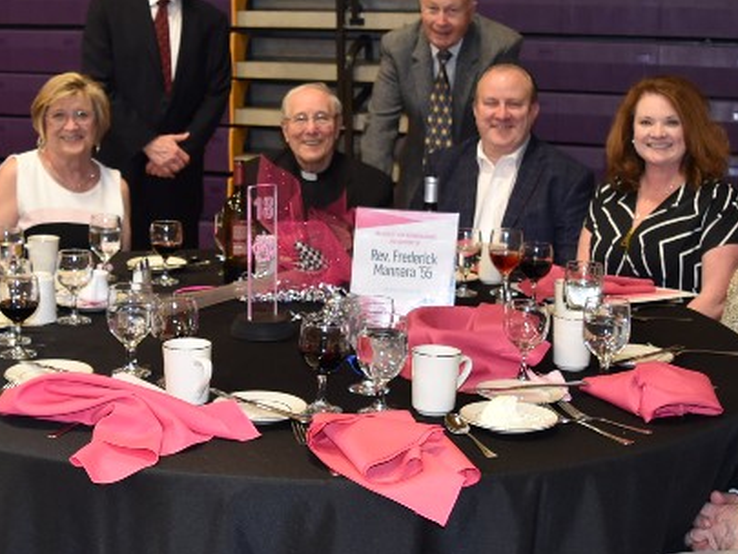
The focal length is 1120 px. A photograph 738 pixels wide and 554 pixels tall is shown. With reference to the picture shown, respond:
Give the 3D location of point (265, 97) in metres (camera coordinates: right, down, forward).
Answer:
(-0.66, -1.15, 7.09)

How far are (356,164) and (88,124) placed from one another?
37.6 inches

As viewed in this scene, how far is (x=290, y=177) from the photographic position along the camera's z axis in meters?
2.55

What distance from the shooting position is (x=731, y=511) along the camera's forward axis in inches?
78.8

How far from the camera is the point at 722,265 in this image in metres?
3.29

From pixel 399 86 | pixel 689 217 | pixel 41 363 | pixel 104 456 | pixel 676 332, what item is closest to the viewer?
pixel 104 456

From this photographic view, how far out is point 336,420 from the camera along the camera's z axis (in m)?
1.66

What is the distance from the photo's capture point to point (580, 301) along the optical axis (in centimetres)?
232

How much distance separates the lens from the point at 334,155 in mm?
3983

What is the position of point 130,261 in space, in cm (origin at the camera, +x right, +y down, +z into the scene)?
(-70, -5, 324)

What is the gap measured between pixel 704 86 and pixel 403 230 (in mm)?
4369

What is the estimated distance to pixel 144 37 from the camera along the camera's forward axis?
4.81 meters

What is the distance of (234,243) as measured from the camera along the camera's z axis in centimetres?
292

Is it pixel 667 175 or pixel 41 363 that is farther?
pixel 667 175

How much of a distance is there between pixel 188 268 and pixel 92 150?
3.00 feet

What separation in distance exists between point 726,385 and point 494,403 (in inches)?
22.5

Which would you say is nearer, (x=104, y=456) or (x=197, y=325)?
(x=104, y=456)

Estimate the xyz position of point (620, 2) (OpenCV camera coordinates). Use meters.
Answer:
(1.39, -1.52, 6.27)

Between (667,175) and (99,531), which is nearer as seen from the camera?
(99,531)

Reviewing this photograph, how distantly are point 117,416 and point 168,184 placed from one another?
10.5 ft

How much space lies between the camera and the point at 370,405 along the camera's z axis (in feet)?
6.25

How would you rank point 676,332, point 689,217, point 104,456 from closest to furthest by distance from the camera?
point 104,456 < point 676,332 < point 689,217

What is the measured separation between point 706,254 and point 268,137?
13.8 feet
